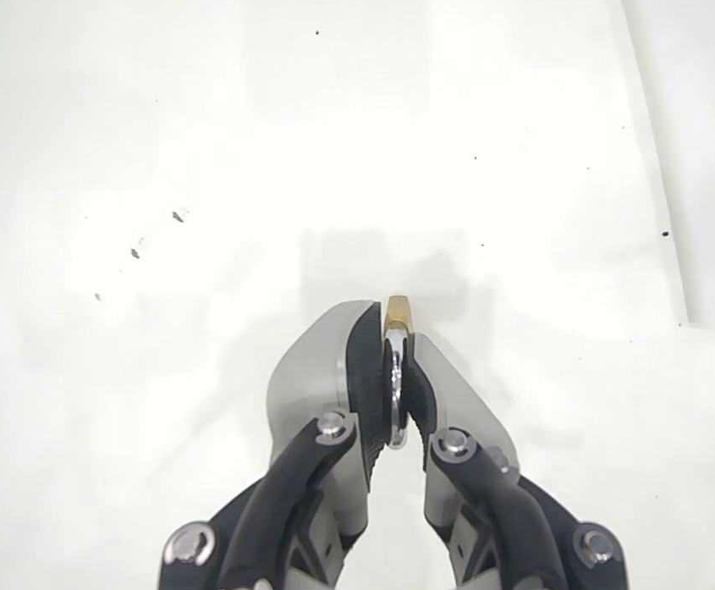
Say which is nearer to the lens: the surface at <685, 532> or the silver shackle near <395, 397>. silver shackle near <395, 397>
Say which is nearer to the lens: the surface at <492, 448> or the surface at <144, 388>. surface at <492, 448>
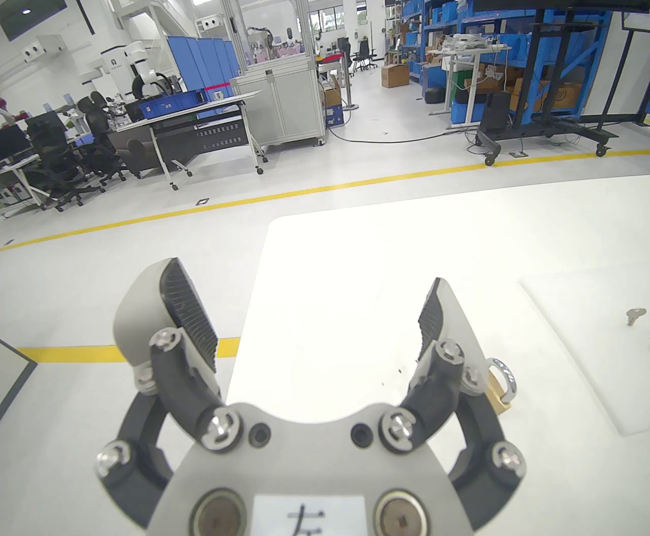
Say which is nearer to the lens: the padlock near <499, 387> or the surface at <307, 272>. padlock near <499, 387>
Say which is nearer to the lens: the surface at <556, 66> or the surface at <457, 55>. surface at <556, 66>
